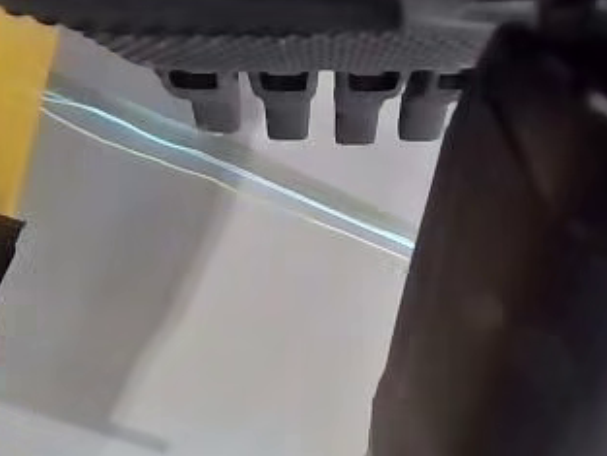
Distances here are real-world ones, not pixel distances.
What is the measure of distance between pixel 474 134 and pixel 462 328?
2.0cm

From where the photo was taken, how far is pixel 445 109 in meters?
0.110

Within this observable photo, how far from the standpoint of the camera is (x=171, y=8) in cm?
6.1

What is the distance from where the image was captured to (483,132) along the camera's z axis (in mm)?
57

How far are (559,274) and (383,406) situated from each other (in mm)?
36

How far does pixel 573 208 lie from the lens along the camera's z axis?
0.048 meters

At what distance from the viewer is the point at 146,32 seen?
6.7 cm

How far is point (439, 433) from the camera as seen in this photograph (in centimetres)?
6.3

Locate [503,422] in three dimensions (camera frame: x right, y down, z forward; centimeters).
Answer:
(1.9, 1.9, 5.6)

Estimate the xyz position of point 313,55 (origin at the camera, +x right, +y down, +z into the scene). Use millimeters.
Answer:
(1, -22, 74)

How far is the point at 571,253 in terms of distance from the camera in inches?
1.90

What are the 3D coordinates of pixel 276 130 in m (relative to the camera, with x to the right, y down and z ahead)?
(-0.006, -0.023, 0.139)

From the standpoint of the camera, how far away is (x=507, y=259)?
2.08 inches

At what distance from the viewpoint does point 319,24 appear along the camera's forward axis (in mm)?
63
